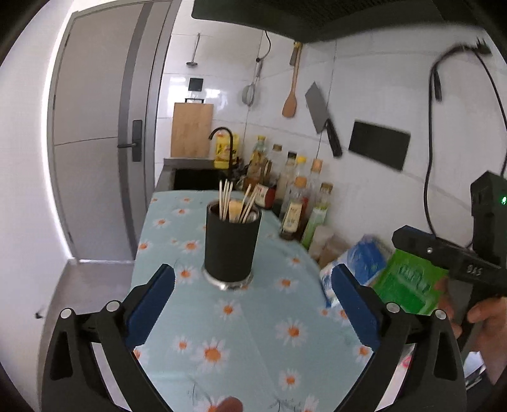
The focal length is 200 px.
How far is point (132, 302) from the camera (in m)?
0.067
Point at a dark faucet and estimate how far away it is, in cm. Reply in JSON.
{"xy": [222, 127], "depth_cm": 102.1}
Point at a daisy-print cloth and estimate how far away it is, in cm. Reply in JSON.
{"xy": [266, 344], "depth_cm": 28.6}
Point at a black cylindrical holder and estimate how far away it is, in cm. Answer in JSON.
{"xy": [229, 249], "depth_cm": 35.5}
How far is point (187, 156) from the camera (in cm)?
118.3
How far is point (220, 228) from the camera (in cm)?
33.9
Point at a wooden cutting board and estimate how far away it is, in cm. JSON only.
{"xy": [192, 119], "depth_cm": 108.5}
